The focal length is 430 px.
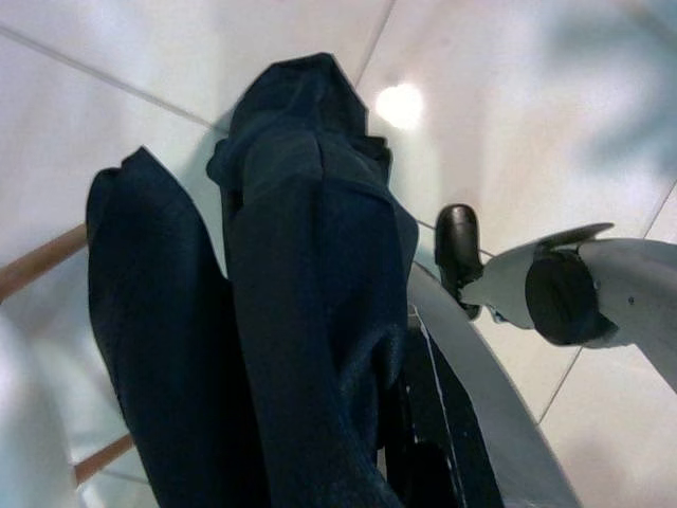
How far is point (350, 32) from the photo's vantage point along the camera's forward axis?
60.6cm

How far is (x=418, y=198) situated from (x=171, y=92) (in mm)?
378

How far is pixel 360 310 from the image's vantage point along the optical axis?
0.079 metres

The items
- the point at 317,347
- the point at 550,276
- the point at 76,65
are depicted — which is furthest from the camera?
the point at 76,65

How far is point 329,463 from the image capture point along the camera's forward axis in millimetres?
61

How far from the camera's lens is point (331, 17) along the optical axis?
1.951 ft

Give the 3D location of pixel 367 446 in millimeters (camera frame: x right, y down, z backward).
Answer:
(4, 30, -68)

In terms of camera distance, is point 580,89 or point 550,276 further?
point 580,89

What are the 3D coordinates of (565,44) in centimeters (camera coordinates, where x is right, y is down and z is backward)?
(33.1, -30.5, -63.3)

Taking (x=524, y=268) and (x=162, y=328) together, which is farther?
(x=524, y=268)

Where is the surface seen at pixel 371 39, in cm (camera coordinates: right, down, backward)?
(4.4, -30.3, -61.5)

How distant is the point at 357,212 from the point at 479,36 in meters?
0.631

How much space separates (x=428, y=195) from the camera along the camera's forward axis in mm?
649

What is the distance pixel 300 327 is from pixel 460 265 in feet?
1.863

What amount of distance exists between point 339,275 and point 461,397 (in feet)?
0.099

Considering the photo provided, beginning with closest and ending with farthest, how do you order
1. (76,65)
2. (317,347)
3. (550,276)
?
1. (317,347)
2. (550,276)
3. (76,65)

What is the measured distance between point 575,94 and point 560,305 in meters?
0.460

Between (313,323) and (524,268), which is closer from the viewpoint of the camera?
(313,323)

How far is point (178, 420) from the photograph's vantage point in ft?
0.254

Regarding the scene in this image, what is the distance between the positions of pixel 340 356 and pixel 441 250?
23.55 inches

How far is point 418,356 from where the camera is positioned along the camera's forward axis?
75mm

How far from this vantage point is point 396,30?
0.589 m

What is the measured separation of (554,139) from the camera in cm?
66.0
